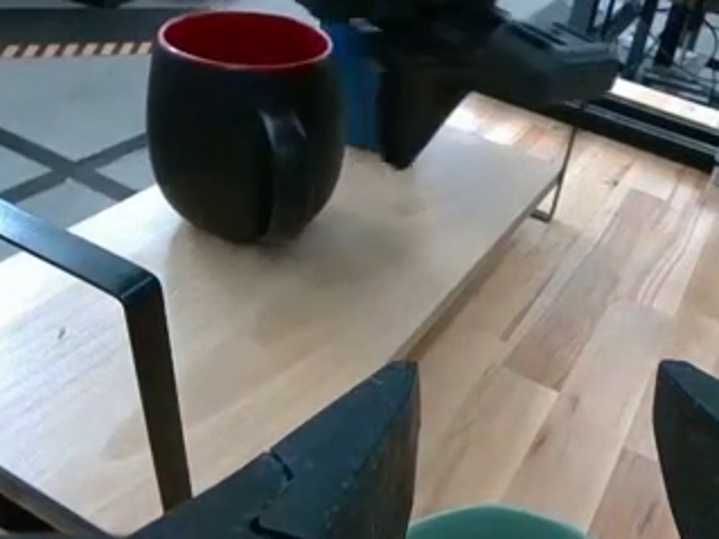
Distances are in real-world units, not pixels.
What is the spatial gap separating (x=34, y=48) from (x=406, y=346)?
117.85 inches

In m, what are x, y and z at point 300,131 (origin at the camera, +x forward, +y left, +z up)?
(0.375, 0.028, 0.069)

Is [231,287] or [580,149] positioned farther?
[580,149]

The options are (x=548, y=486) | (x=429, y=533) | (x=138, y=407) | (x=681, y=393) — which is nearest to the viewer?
(x=681, y=393)

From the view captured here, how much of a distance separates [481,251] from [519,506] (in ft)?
0.52

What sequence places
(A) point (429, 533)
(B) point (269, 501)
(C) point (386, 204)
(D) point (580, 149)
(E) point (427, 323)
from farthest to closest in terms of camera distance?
(D) point (580, 149) → (C) point (386, 204) → (E) point (427, 323) → (A) point (429, 533) → (B) point (269, 501)

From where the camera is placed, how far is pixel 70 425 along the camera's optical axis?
0.31 metres

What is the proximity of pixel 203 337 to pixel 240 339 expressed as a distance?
0.02 m

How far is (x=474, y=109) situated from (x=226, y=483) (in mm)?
688

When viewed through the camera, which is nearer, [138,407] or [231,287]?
[138,407]

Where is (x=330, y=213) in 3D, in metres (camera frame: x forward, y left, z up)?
(0.459, 0.017, 0.035)

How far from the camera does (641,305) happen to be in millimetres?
486

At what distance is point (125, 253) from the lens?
0.41 m

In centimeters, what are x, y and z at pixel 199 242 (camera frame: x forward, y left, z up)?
(42.3, 8.6, 1.5)

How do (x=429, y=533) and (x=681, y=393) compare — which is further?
(x=429, y=533)

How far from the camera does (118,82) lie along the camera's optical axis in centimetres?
281.5

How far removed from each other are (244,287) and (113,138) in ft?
7.31

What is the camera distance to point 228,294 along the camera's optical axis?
39.0cm

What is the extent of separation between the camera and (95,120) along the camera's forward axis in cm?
255.3

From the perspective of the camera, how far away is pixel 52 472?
0.29m

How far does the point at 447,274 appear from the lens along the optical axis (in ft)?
1.37

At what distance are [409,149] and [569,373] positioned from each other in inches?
6.65

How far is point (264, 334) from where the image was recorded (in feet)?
1.20
